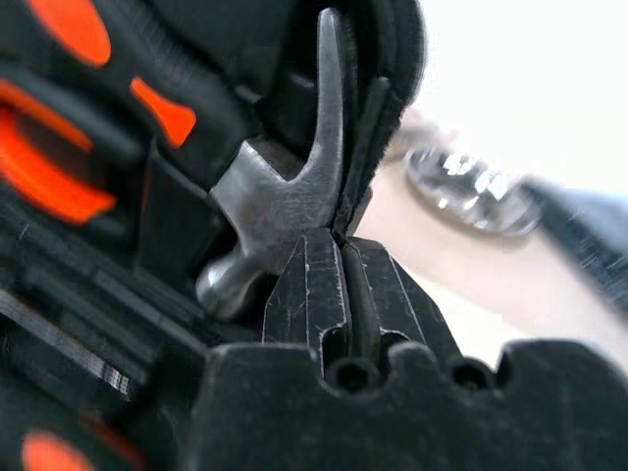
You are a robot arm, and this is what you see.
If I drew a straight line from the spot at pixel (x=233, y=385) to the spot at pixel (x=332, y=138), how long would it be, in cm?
5.9 cm
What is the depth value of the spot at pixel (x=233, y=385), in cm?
5.4 cm
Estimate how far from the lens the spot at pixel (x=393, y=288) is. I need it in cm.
7.2 cm
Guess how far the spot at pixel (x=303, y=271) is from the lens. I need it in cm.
7.6 cm
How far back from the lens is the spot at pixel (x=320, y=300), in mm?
68 mm
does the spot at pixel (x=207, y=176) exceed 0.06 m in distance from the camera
yes
